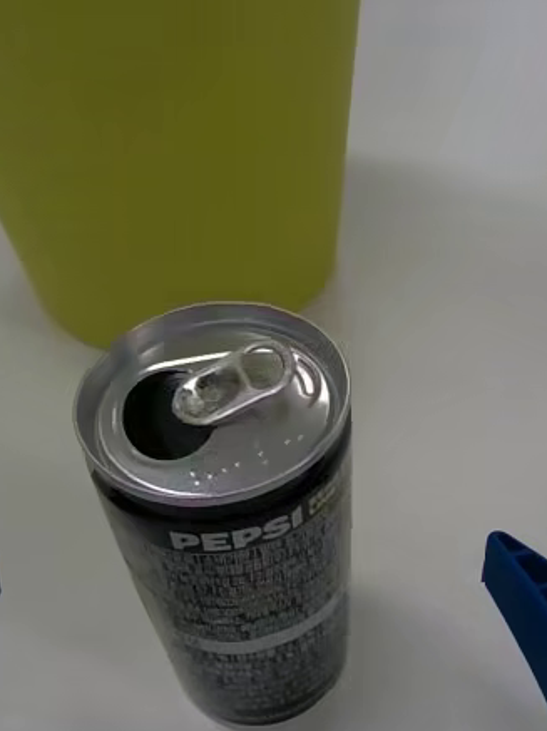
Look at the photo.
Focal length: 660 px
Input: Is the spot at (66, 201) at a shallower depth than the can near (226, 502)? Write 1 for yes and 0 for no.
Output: 0
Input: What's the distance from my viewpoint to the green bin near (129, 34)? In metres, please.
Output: Approximately 0.192 metres.
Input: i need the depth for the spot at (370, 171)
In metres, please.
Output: Roughly 0.403 metres.
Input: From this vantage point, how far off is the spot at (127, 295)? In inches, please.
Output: Roughly 10.6 inches.
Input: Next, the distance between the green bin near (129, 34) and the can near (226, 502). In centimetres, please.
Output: 15.2 centimetres or so.
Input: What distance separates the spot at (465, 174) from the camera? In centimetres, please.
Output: 38.9 centimetres or so.
